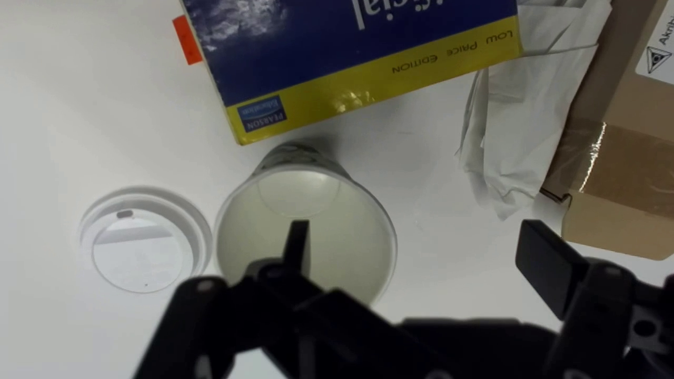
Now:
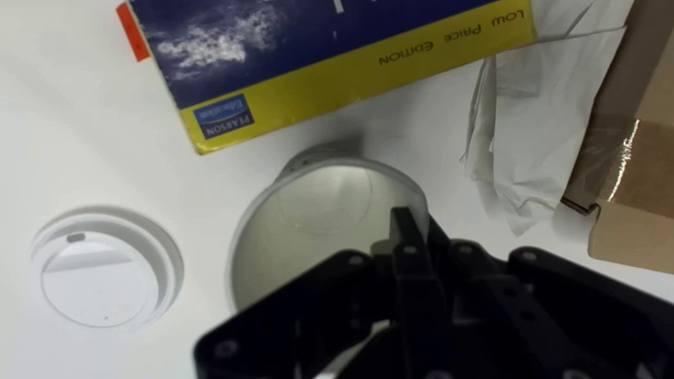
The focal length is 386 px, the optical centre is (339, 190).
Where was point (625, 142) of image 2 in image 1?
[594, 142]
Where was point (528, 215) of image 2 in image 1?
[512, 202]
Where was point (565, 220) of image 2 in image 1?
[543, 208]
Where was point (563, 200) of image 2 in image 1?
[542, 190]
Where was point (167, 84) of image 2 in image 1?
[216, 85]
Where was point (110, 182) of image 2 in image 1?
[154, 166]
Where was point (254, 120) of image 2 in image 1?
[287, 117]
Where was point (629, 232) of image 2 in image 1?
[595, 218]
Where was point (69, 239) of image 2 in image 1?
[119, 215]
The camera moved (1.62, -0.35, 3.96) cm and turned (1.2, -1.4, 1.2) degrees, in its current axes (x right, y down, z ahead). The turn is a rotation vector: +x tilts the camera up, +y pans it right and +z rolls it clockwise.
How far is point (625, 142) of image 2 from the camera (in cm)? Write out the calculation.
In image 1: (594, 142)
Lens distortion: small
Without the rotation = (594, 142) rotated by (-1.2, 1.4, -1.2) degrees = (606, 144)
Shift in x = 606 - 625 = -19 px
Pixels from centre = 606 - 339 = 267 px
Depth = (focal length · move right - pixels from centre · move ahead) / shift = (386 · 1.62 - 267 · 3.96) / (-19) = (625.32 - 1057.32) / (-19) = -432 / (-19) = 22.7 cm
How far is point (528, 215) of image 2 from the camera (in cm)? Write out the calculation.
In image 1: (512, 202)
Lens distortion: small
Without the rotation = (512, 202) rotated by (-1.2, 1.4, -1.2) degrees = (524, 207)
Shift in y = 207 - 215 = -8 px, too small to triangulate
Estimated depth ≈ 25.4 cm
